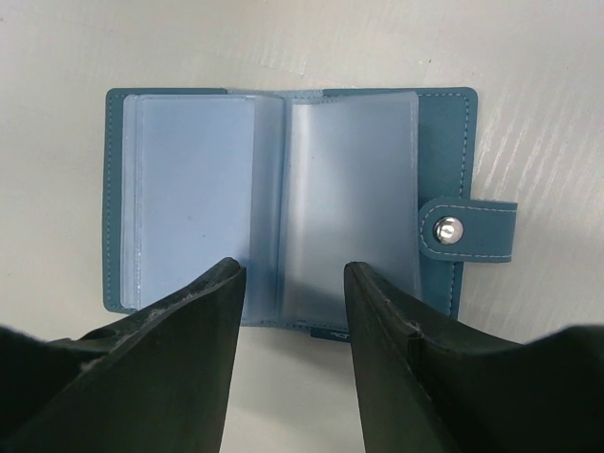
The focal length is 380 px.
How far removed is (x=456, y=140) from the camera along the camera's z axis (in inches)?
5.71

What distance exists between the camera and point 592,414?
0.031 metres

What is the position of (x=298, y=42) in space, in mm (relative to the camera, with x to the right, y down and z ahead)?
(-1, -78, 157)

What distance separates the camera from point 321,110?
141 mm

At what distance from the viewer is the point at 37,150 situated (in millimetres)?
187

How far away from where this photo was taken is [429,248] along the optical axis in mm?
136

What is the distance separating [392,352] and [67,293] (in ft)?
0.589

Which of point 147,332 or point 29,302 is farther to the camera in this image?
point 29,302

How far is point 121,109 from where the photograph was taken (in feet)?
0.564

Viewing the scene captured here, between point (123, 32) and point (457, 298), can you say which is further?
point (123, 32)

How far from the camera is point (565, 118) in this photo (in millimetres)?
140

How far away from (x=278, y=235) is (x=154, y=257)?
0.186 ft

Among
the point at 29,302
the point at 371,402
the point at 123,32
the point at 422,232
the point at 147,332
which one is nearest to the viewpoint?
the point at 147,332

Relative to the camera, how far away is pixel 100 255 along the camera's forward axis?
18.5 centimetres

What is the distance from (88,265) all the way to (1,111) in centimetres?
9.2

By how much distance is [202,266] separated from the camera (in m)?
0.156

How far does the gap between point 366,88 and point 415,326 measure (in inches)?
4.14

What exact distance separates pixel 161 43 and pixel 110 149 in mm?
54

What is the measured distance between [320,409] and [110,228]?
12.9 cm

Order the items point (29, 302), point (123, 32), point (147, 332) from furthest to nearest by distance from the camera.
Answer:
point (29, 302), point (123, 32), point (147, 332)

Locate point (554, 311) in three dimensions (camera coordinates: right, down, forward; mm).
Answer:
(100, 33, 146)

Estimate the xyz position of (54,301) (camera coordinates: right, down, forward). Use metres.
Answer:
(-0.128, 0.039, 0.193)
